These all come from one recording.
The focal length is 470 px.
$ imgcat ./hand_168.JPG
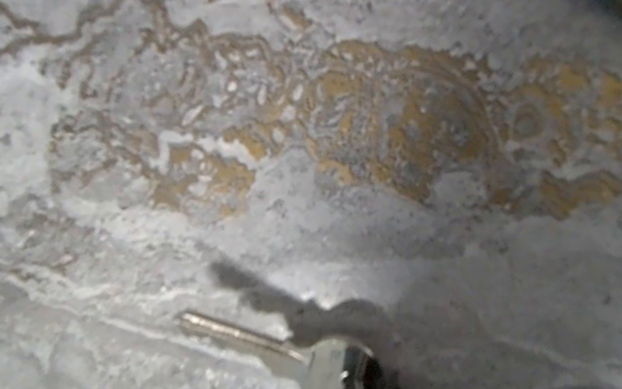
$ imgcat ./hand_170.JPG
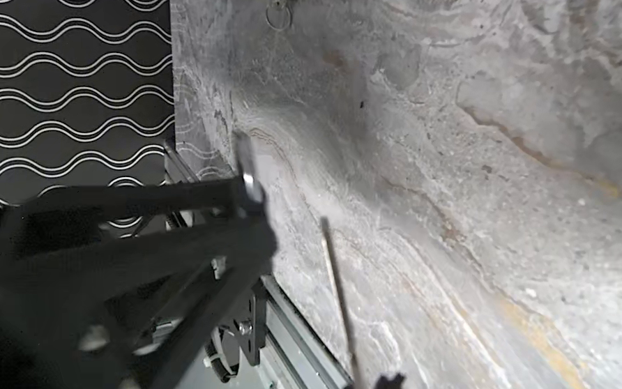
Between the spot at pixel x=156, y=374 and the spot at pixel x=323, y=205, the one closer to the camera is the spot at pixel x=156, y=374.
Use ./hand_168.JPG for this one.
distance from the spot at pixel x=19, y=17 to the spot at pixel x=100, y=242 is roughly 4.9 cm
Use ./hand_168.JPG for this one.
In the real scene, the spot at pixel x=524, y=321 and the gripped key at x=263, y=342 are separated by 5.5 cm, point to point.
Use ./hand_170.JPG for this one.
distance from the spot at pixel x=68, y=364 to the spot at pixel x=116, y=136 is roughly 58.2 cm
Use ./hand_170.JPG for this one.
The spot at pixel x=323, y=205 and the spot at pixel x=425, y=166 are 9.9 cm apart.
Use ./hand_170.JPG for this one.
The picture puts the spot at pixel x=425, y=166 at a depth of 19.4 cm.
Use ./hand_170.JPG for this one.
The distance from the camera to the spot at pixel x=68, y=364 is 15.4 cm.
